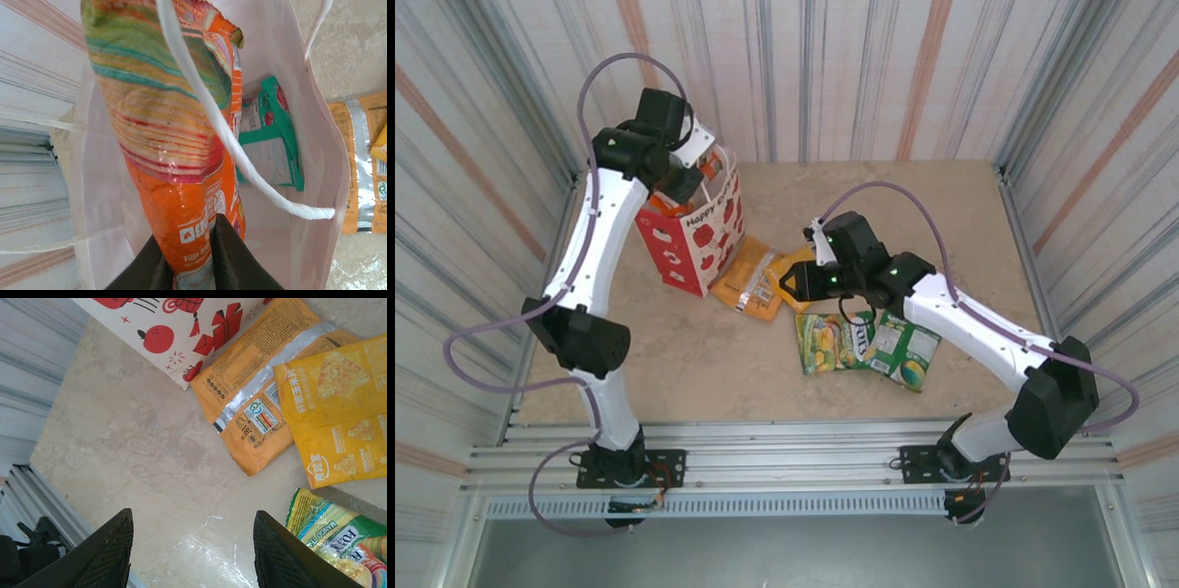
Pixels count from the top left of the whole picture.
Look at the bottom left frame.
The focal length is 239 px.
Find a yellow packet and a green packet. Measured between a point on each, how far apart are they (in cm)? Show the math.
Yellow packet: at (338, 412), depth ≈ 22.7 cm
Green packet: at (332, 534), depth ≈ 21.0 cm
Gap in the image plane ≈ 11.1 cm
Depth gap = 22.7 - 21.0 = 1.7 cm
Straight-line distance = sqrt(gap in the image plane^2 + depth gap^2) = sqrt(11.1^2 + 1.7^2) = 11.2 cm
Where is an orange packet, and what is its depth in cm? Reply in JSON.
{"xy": [254, 400], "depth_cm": 27.7}
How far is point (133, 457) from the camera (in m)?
0.40
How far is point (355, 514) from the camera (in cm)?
20.9
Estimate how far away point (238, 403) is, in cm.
28.8
